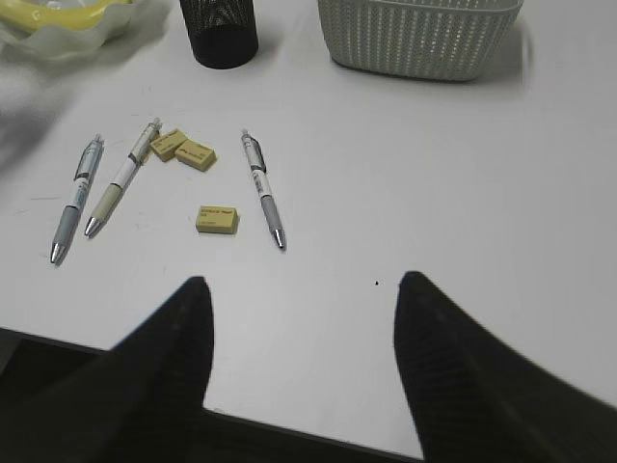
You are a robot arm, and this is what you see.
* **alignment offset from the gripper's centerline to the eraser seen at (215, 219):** Left: 7cm / down: 9cm.
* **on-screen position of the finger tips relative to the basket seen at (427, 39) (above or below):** Below.
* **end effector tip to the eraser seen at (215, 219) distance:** 27cm.
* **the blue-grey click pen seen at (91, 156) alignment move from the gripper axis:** Left: 19cm / down: 6cm.
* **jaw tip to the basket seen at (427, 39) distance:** 39cm.
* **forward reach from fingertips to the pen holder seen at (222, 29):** 42cm.
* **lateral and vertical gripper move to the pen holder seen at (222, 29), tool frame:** Left: 8cm / up: 4cm.
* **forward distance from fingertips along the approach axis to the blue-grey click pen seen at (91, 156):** 32cm.
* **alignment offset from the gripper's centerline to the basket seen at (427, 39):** Right: 12cm / up: 4cm.
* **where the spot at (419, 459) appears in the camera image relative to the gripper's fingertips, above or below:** Below.
